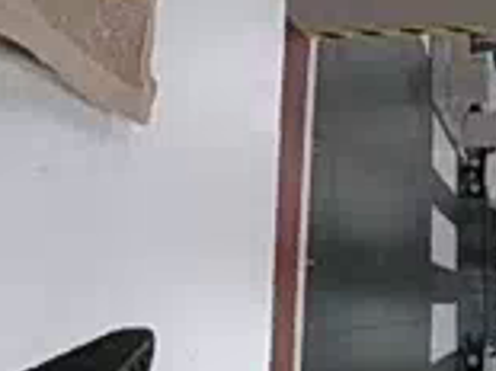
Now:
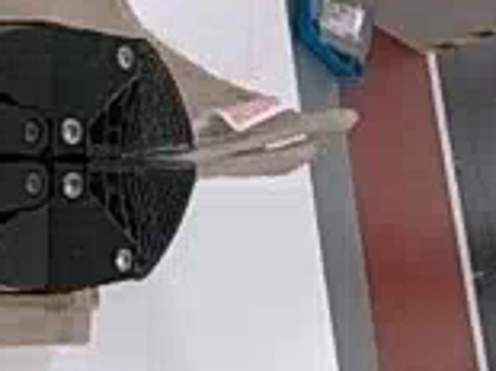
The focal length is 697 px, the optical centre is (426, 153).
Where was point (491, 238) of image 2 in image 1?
[328, 228]
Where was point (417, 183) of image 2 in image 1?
hidden
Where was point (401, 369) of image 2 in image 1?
hidden
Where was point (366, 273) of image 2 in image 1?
hidden
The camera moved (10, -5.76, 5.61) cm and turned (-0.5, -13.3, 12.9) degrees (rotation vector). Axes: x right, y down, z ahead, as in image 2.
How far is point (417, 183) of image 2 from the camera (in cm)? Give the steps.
In image 1: hidden, so can't triangulate
Estimated depth ~ 282.2 cm
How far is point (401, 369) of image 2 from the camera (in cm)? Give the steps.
In image 1: hidden, so can't triangulate
Estimated depth ~ 233.2 cm
